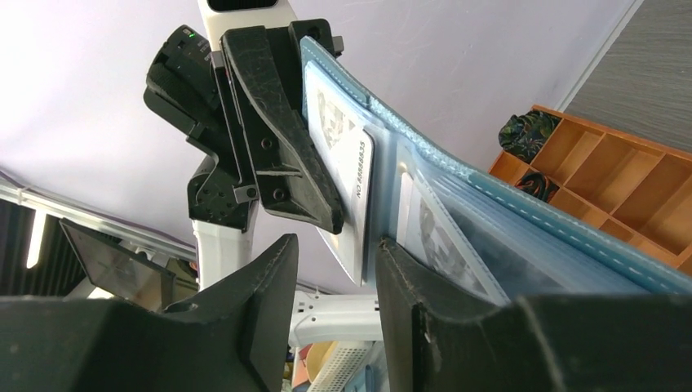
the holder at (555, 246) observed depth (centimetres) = 8.9
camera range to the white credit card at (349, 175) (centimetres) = 13.6
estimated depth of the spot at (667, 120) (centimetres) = 41.7
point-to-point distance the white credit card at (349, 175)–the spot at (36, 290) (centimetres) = 452.6
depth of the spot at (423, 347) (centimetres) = 6.3
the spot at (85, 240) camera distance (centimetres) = 60.9
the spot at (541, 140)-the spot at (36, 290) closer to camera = spot at (541, 140)
